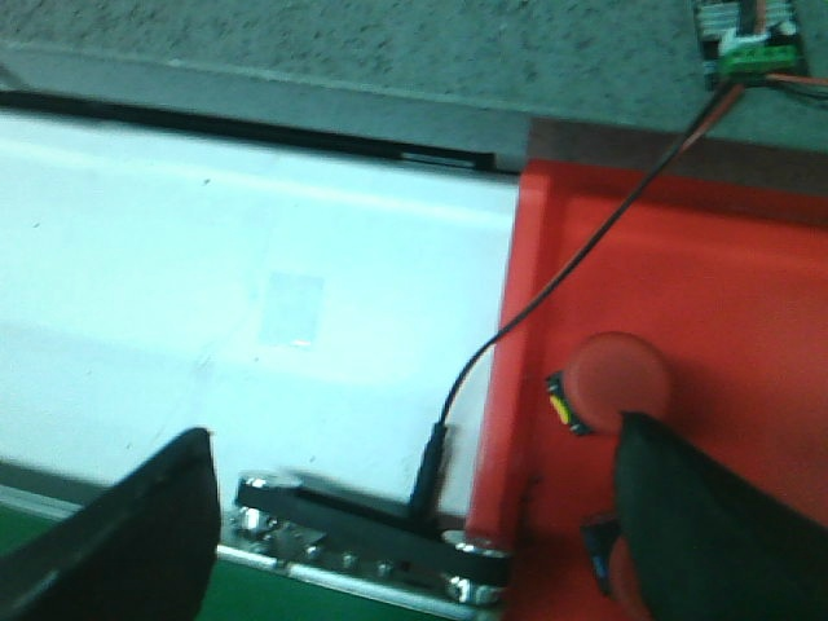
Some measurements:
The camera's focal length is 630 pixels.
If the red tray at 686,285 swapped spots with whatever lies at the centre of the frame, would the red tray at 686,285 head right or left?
Left
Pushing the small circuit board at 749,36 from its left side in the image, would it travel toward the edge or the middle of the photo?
The edge
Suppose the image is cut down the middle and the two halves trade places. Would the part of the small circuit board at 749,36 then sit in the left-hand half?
Yes
